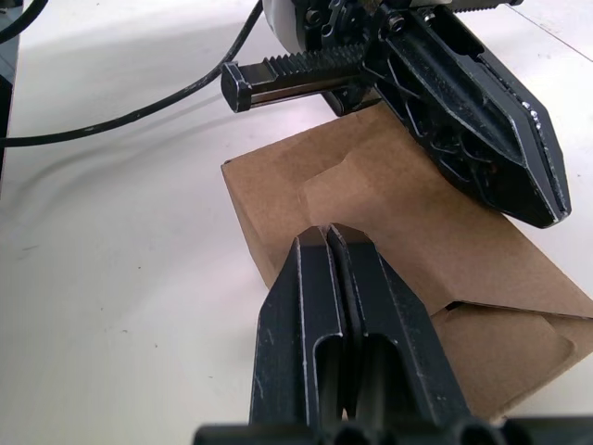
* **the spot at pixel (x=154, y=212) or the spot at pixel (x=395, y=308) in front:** spot at pixel (x=395, y=308)
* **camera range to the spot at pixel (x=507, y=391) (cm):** 8
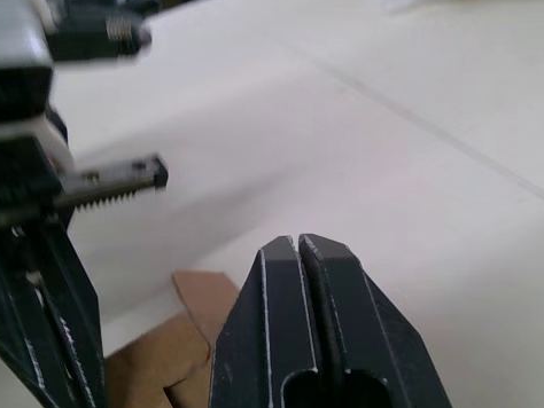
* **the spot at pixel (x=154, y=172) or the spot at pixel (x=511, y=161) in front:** spot at pixel (x=154, y=172)
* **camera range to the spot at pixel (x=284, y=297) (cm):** 7
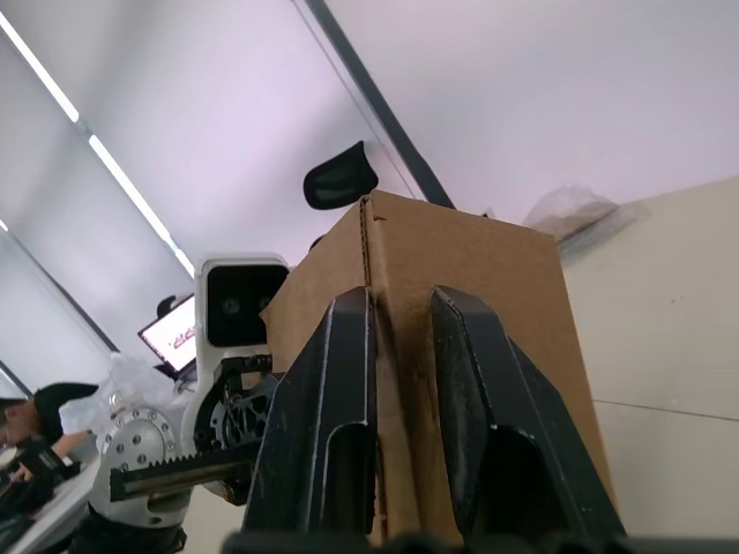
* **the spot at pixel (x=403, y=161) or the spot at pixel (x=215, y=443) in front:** spot at pixel (x=215, y=443)
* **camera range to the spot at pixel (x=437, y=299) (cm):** 9
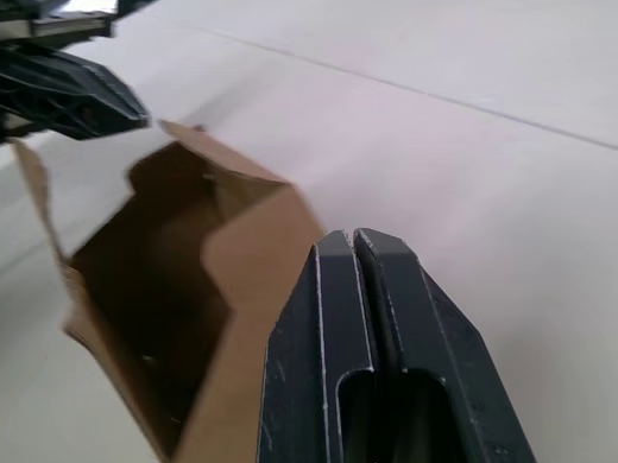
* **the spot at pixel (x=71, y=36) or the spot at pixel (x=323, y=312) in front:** spot at pixel (x=323, y=312)
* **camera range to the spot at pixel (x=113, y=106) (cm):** 19
